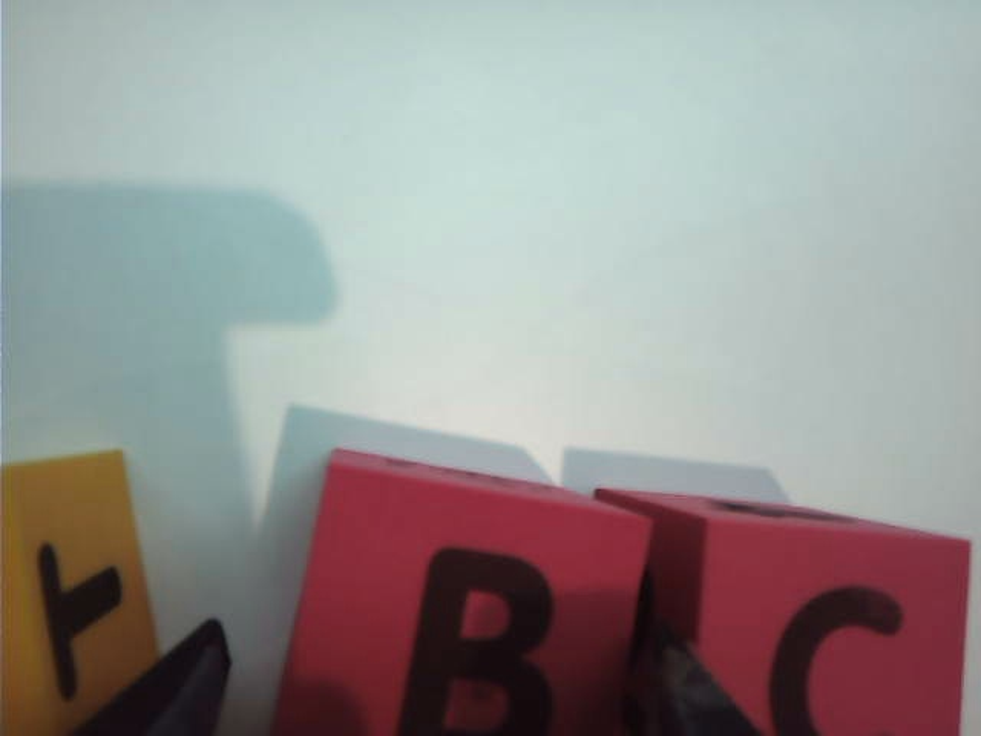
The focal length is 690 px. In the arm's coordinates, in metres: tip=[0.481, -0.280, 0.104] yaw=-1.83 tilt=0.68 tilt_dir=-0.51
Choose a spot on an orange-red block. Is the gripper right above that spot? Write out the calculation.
Orange-red block: at (822, 620)
Where the gripper would land: (431, 640)
Error right in the picture ≈ 0.064 m
Error up in the picture ≈ 0.001 m
Picture right, in the arm's axes = (cos(yaw), sin(yaw)) = (cos(-1.83), sin(-1.83)) = (-0.256, -0.967)
Picture up, in the arm's axes = (-sin(yaw), cos(yaw)) = (0.967, -0.256)
Move = error right × picture right + error up × picture up = 0.064 × (-0.256, -0.967) + 0.001 × (0.967, -0.256) = (-0.015, -0.062) m
Goal = tip + move = (0.481, -0.280) + (-0.015, -0.062) = (0.466, -0.342) m
Length of the move = √((-0.015)² + (-0.062)²) = 0.064 m
Lined up (within 0.02 m)? 0.064 ≥ 0.02, so no
